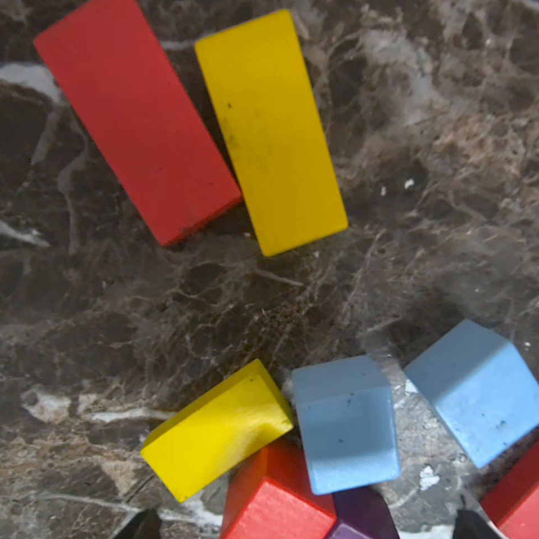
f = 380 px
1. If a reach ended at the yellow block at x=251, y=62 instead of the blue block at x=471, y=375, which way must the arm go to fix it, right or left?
right
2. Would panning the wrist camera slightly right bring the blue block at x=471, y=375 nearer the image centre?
yes
